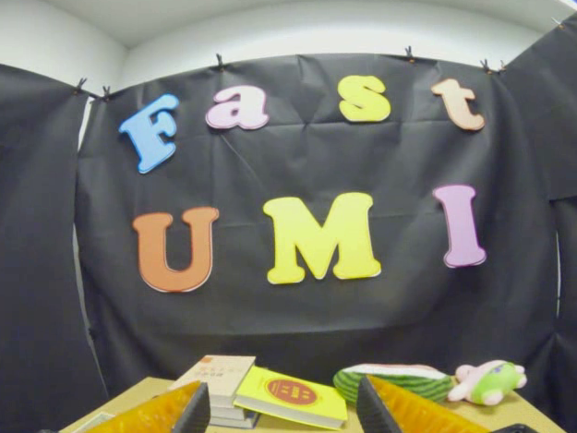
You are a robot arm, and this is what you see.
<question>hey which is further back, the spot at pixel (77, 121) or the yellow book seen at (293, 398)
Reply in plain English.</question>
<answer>I think the spot at pixel (77, 121).</answer>
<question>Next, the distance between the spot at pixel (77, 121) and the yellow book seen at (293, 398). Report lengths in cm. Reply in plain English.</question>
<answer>Around 158.6 cm.</answer>
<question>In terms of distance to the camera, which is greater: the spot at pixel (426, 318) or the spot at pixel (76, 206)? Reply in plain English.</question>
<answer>The spot at pixel (76, 206) is the farther one.</answer>
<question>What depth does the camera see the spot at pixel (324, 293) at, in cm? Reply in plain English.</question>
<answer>The spot at pixel (324, 293) sits about 96.6 cm away.</answer>
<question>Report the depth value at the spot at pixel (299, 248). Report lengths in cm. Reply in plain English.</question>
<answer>About 101.1 cm.</answer>
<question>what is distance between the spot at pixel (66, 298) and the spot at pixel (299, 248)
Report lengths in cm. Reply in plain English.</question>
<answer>Best guess: 95.1 cm.</answer>
